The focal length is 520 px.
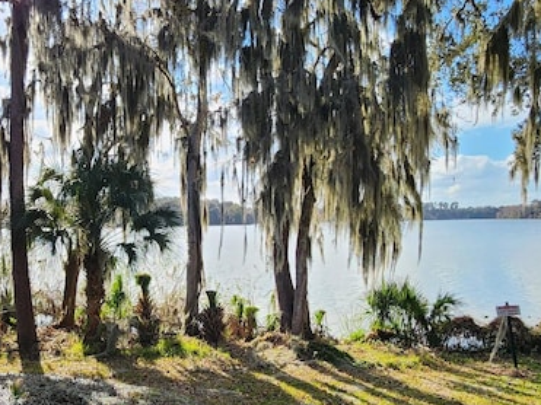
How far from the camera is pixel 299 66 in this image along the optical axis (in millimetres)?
8005

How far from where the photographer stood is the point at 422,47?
7610 millimetres

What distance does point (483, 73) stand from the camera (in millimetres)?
7245

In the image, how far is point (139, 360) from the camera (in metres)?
7.84

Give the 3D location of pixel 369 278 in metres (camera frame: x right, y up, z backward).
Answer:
(1.72, -1.38, -9.52)

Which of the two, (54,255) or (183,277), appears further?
(183,277)

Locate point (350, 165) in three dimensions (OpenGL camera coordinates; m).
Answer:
(1.13, 0.53, -7.82)

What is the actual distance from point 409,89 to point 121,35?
499cm

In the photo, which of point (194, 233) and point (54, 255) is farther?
point (194, 233)

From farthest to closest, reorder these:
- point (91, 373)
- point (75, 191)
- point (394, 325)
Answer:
point (394, 325) > point (75, 191) > point (91, 373)

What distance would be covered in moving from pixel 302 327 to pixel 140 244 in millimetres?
3255

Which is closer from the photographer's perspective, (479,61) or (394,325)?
(479,61)

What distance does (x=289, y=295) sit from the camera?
9959 mm

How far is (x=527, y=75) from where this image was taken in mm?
7523

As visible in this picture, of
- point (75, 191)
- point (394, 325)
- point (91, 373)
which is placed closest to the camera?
point (91, 373)

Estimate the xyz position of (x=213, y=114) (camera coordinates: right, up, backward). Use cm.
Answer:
(-114, 172, -1020)

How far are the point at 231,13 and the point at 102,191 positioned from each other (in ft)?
11.6

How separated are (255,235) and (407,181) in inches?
110

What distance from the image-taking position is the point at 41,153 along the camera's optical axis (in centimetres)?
1022

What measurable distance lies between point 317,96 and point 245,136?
1.27 metres

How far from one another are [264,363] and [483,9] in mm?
6195

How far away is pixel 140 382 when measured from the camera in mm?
6538

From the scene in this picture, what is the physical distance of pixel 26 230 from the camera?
8.10 metres
